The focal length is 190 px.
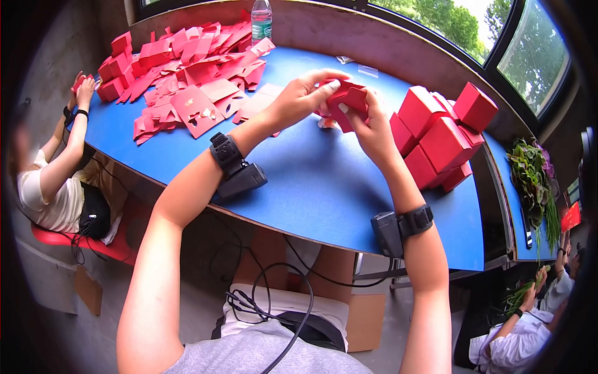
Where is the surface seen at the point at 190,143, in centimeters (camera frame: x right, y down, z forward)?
(-22.0, -6.7, 33.1)

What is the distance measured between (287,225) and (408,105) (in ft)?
0.968

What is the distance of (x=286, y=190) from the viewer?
1.010 ft

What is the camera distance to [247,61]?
1.434ft

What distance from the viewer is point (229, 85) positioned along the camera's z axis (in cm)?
39.5

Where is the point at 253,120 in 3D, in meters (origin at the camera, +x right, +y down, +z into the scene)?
(-0.066, -0.078, 0.248)

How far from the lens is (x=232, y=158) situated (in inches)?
9.85

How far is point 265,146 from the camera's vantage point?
1.131 feet

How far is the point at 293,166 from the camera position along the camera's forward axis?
0.331 meters

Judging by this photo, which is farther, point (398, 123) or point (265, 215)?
point (398, 123)

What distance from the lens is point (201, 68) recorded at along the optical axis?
1.315ft

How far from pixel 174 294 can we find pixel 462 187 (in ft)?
1.978

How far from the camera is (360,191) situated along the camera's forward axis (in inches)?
12.52

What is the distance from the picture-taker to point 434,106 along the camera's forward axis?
0.252m

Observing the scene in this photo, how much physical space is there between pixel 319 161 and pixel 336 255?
30.0 cm

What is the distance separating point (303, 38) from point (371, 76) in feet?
0.914

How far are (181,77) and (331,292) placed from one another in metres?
0.718

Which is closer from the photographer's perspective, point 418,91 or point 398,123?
point 418,91

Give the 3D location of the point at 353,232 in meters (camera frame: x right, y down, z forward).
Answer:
(0.080, 0.086, 0.283)

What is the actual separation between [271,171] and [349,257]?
39.7 cm
